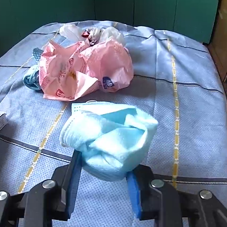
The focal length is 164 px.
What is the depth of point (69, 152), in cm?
18.3
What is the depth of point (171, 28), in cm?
143.6
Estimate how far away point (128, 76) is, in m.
0.22
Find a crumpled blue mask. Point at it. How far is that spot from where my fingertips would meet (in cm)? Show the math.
Where the fingertips would meet: at (105, 156), depth ≈ 12.9 cm
Crumpled blue mask: at (108, 136), depth ≈ 10.0 cm
Forward = object depth − fingertip depth = 10.0 − 12.9 = -2.9 cm
Right of the fingertips ≈ 0.2 cm
Down from the fingertips ≈ -2.1 cm
Distance = √(forward² + right² + down²) = √((-2.9)² + 0.2² + (-2.1)²) = 3.6 cm
